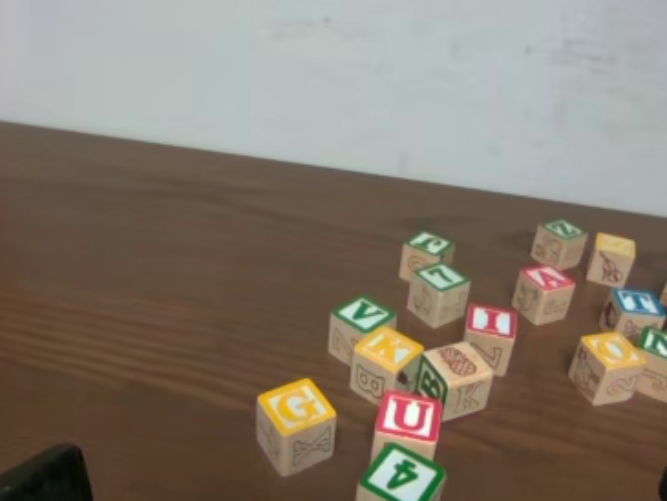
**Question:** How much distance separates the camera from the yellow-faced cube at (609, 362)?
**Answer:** I'd estimate 342 millimeters.

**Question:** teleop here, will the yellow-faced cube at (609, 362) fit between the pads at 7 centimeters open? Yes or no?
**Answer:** Yes.

